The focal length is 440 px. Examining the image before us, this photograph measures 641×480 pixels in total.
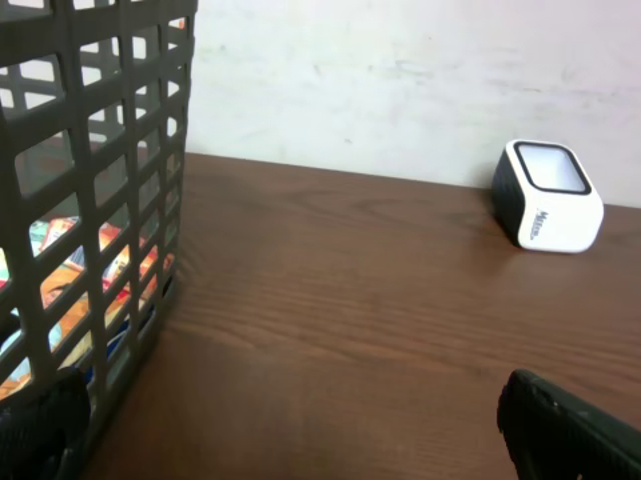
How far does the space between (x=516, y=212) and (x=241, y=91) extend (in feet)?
1.21

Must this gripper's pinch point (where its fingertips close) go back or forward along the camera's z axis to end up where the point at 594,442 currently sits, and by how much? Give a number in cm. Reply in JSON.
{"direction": "back", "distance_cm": 2.7}

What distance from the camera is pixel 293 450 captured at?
0.847 ft

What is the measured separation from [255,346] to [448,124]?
1.339 ft

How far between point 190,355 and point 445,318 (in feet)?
0.70

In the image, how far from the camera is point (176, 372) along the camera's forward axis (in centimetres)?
29.3

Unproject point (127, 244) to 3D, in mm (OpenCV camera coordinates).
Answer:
(-94, 2, 204)

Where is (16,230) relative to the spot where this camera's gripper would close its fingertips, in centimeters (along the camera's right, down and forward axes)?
(-7.7, -3.7, 2.0)

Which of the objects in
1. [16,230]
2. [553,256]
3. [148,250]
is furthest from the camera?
[553,256]

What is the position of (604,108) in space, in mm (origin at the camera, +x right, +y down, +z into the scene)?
(355, -166, 566)

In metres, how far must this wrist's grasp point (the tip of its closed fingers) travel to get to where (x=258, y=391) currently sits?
0.21

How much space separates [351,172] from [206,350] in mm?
369

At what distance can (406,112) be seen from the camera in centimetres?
57.4

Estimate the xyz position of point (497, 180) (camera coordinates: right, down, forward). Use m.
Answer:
(0.218, -0.074, 0.552)

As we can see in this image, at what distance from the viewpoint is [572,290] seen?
1.436ft

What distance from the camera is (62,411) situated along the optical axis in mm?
87

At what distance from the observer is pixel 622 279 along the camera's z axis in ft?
1.53

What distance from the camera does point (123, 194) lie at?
0.19 metres

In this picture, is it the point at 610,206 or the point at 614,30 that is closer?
the point at 614,30

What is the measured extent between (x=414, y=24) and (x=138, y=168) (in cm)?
44.1

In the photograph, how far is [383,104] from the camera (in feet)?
1.87

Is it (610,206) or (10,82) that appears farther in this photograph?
(610,206)

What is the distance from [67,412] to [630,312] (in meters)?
0.47

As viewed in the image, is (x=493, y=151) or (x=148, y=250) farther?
(x=493, y=151)

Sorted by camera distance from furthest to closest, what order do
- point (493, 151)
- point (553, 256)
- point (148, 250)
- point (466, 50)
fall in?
point (493, 151) → point (466, 50) → point (553, 256) → point (148, 250)

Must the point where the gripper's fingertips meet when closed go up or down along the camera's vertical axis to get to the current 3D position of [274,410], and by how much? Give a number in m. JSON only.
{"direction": "down", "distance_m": 0.077}

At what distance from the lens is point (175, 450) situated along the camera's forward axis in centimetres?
24.7
